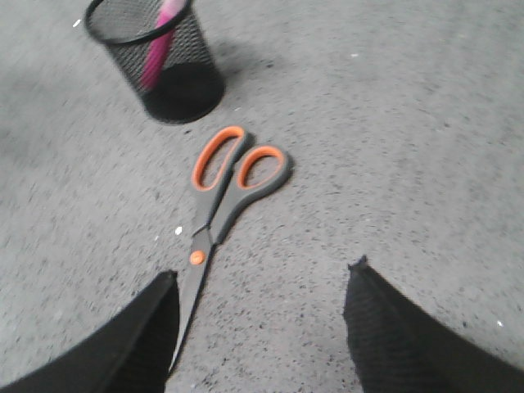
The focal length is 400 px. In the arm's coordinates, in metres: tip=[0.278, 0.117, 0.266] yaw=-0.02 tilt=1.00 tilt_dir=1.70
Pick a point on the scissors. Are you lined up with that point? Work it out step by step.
Scissors: at (223, 200)
Where the gripper would land, going straight down: (325, 387)
Gap right in the picture ≈ -0.061 m
Gap up in the picture ≈ 0.130 m
Picture right, in the arm's axes = (cos(yaw), sin(yaw)) = (cos(-0.02), sin(-0.02)) = (1.000, -0.020)
Picture up, in the arm's axes = (-sin(yaw), cos(yaw)) = (0.020, 1.000)
Move = gap right · picture right + gap up · picture up = -0.061 · (1.000, -0.020) + 0.130 · (0.020, 1.000) = (-0.058, 0.131) m
New position = tip + move = (0.278, 0.117) + (-0.058, 0.131) = (0.220, 0.248) m
Length of the move = √((-0.058)² + 0.131²) = 0.143 m
Lined up (within 0.02 m)? 0.143 ≥ 0.02, so no
